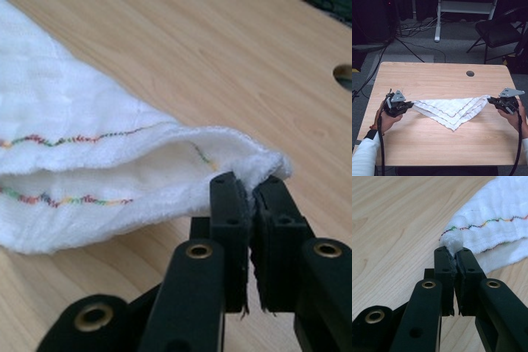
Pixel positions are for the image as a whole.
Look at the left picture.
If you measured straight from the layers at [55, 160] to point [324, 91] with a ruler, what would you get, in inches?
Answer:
9.3 inches
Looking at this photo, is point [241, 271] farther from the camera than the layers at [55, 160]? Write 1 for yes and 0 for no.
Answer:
0
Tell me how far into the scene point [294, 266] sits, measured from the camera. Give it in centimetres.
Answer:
7.3 centimetres
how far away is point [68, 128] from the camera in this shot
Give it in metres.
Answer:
0.207 metres
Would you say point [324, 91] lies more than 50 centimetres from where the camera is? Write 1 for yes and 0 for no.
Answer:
0
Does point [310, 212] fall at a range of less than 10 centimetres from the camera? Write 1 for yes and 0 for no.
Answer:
0
